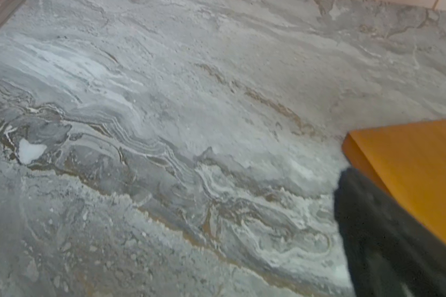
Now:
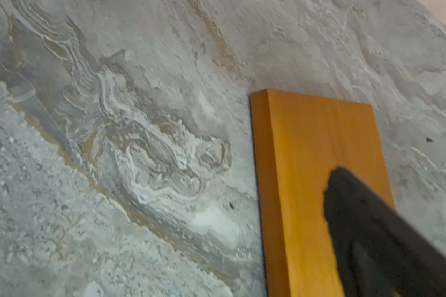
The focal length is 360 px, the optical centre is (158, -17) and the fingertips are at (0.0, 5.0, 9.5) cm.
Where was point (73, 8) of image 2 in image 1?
[161, 130]
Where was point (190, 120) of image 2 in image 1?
[292, 185]
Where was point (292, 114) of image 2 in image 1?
[386, 145]
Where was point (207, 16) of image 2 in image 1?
[272, 102]
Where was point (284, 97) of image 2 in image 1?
[369, 133]
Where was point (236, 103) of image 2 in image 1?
[332, 160]
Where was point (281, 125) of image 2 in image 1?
[379, 157]
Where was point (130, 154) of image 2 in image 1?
[246, 226]
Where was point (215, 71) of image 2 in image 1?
[299, 140]
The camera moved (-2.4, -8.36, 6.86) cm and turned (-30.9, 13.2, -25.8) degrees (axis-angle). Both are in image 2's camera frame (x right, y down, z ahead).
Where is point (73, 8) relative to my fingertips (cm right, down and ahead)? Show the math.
Same point in image 1: (161, 130)
Lens distortion: small, but non-square pixels can throw off triangulation
Depth by eye ≈ 21.6 cm
Right of the camera = (x − centre x) × depth ÷ focal length = (73 − 158) × 21.6 ÷ 360 = -5.1 cm
Down from the camera = (y − centre y) × depth ÷ focal length = (8 − (-17)) × 21.6 ÷ 360 = 1.5 cm
From the fingertips = (right, down, depth) − fingertips = (-5.1, 1.5, 21.6) − (0.0, 5.0, 9.5) = (-5.1, -3.5, 12.1) cm
If I closed now, would that point be between the fingertips? no
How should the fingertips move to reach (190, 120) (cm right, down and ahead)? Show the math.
Same point in image 1: (292, 185)
Lens distortion: small
Without the rotation = (292, 185) rotated by (30.9, -13.2, 25.8) degrees = (149, -11)
Shift in y = -11 − 120 = -131 px
Pixels from centre = -11 − (-17) = 6 px
Depth = (focal length × move down − pixels from centre × move ahead) ÷ shift = (360 × (-8.36) − 6 × 6.86) ÷ (-131) = (-3009.6 − 41.16) ÷ (-131) = -3050.76 ÷ (-131) = 23.3 cm
Right of the camera ≈ 2.1 cm
Down from the camera ≈ 8.3 cm
From the fingertips = (right, down, depth) − fingertips = (2.1, 8.3, 23.3) − (0.0, 5.0, 9.5) = (2.1, 3.3, 13.8) cm
If I closed now, would that point be between the fingertips? no
